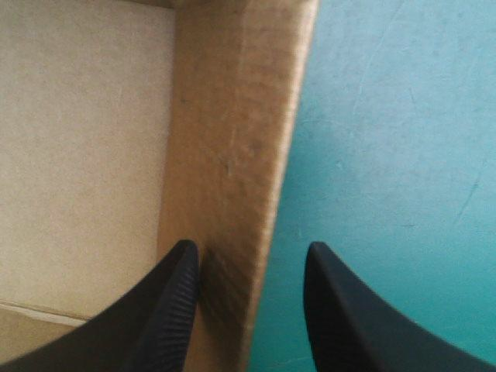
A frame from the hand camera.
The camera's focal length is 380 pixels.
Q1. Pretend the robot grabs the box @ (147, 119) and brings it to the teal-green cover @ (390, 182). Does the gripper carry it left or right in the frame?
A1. right

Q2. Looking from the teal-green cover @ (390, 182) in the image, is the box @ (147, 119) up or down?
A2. up

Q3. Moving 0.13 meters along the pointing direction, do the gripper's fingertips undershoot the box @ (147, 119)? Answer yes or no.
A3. no

